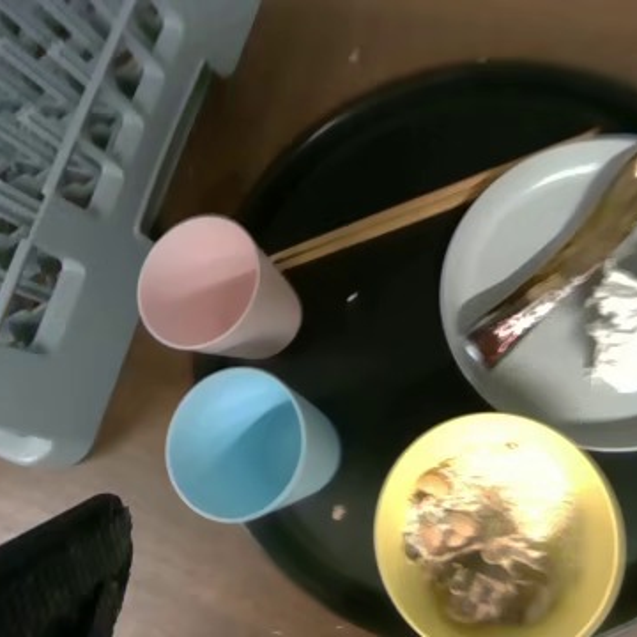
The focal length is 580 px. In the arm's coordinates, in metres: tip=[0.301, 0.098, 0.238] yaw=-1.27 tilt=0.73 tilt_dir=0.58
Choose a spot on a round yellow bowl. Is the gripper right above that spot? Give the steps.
Round yellow bowl: pixel (498, 529)
Going straight down, the gripper lands at: (506, 490)
Gap right in the image ≈ -0.004 m
Gap up in the image ≈ -0.021 m
Image right, in the arm's axes = (cos(yaw), sin(yaw)) = (cos(-1.27), sin(-1.27)) = (0.296, -0.955)
Image up, in the arm's axes = (-sin(yaw), cos(yaw)) = (0.955, 0.296)
Move = gap right * image right + gap up * image up = -0.004 * (0.296, -0.955) + (-0.021) * (0.955, 0.296) = (-0.021, -0.002) m
Goal = tip + move = (0.301, 0.098) + (-0.021, -0.002) = (0.280, 0.096) m
Distance to move = sqrt((-0.021)^2 + (-0.002)^2) = 0.021 m
Lined up (within 0.02 m)? 0.021 >= 0.02, so no
